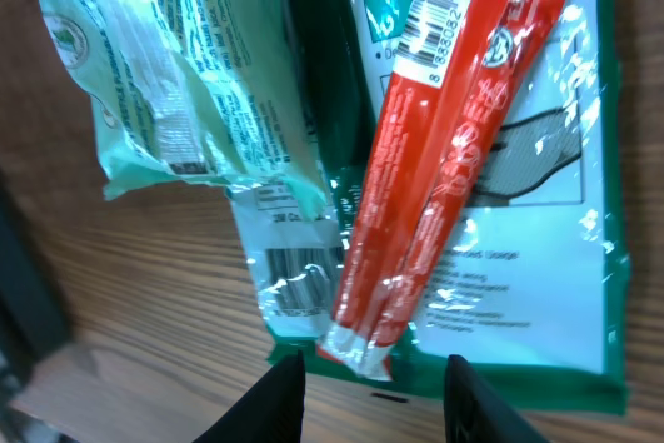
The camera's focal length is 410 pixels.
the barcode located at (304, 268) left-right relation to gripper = left
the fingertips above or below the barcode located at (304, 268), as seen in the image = below
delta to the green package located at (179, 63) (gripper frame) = left by 1.9 in, up by 2.6 in, forward by 1.3 in
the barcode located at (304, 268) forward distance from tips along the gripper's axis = 2.3 in
